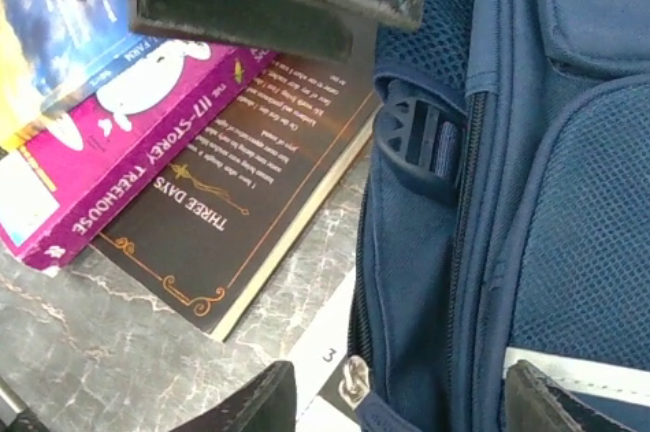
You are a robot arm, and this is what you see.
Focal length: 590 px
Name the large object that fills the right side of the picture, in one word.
Backpack

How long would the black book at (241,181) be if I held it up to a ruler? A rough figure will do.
around 17 cm

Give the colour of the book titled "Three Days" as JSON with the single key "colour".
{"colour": "black"}

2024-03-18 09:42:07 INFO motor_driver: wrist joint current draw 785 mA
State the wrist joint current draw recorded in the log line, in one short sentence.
The wrist joint current draw was 785 mA.

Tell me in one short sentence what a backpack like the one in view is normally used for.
It is used for carrying belongings on your back.

